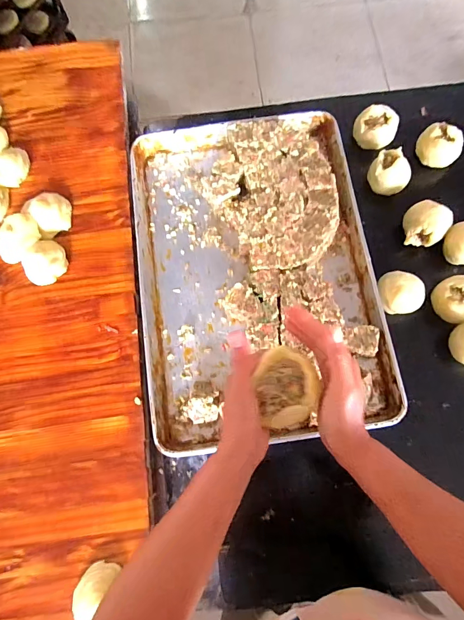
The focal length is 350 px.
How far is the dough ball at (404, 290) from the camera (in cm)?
60.4
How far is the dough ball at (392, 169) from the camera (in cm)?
67.6
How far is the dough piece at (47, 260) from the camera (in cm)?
61.5
